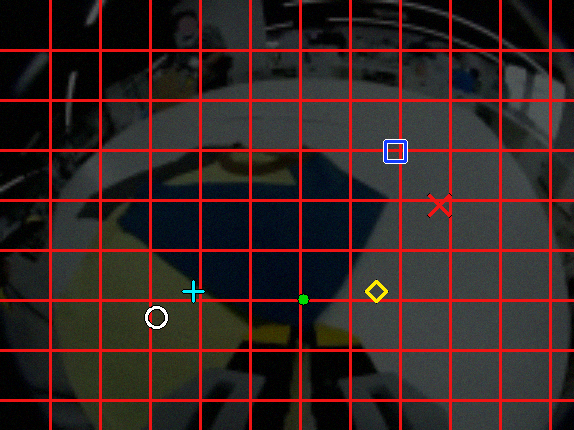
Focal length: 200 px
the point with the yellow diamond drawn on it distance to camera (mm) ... 122
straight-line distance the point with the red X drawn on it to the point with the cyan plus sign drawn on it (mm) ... 248
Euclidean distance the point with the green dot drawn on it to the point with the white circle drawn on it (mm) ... 123
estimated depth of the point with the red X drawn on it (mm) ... 168
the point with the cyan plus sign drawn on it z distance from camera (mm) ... 140
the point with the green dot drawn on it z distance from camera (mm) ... 117
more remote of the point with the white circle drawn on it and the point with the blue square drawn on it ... point with the blue square drawn on it
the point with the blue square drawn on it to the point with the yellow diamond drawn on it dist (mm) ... 214
